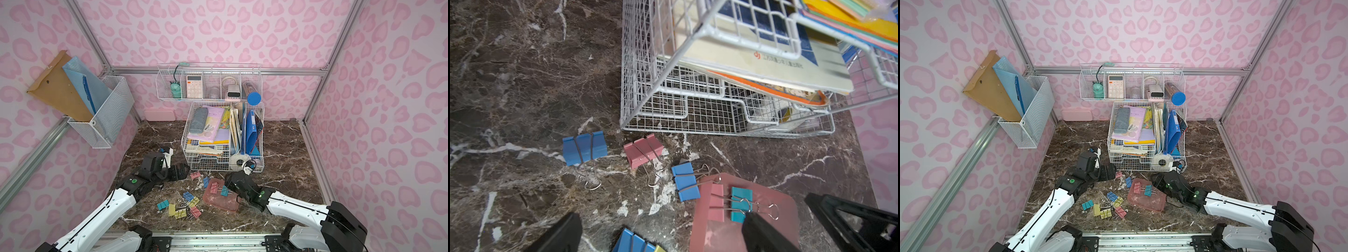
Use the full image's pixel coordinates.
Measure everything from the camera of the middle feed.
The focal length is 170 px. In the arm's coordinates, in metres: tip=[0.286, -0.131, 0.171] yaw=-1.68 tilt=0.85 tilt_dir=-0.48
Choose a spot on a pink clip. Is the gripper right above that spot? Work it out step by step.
Pink clip: pixel (643, 151)
Spot straight below the gripper: (618, 198)
Error right in the picture ≈ 0.025 m
Error up in the picture ≈ 0.057 m
Picture right, in the arm's axes = (cos(yaw), sin(yaw)) = (cos(-1.68), sin(-1.68)) = (-0.109, -0.994)
Picture up, in the arm's axes = (-sin(yaw), cos(yaw)) = (0.994, -0.109)
Move = error right × picture right + error up × picture up = 0.025 × (-0.109, -0.994) + 0.057 × (0.994, -0.109) = (0.054, -0.031) m
Goal = tip + move = (0.286, -0.131) + (0.054, -0.031) = (0.340, -0.162) m
Length of the move = √(0.054² + (-0.031)²) = 0.062 m
Lined up (within 0.02 m)? 0.062 ≥ 0.02, so no
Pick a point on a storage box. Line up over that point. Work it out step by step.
Storage box: pixel (722, 237)
Spot straight below the gripper: (618, 198)
Error right in the picture ≈ 0.169 m
Error up in the picture ≈ -0.060 m
Picture right, in the arm's axes = (cos(yaw), sin(yaw)) = (cos(-1.68), sin(-1.68)) = (-0.109, -0.994)
Picture up, in the arm's axes = (-sin(yaw), cos(yaw)) = (0.994, -0.109)
Move = error right × picture right + error up × picture up = 0.169 × (-0.109, -0.994) + (-0.060) × (0.994, -0.109) = (-0.078, -0.161) m
Goal = tip + move = (0.286, -0.131) + (-0.078, -0.161) = (0.208, -0.292) m
Length of the move = √((-0.078)² + (-0.161)²) = 0.179 m
Lined up already (within 0.02 m)? 0.179 ≥ 0.02, so no
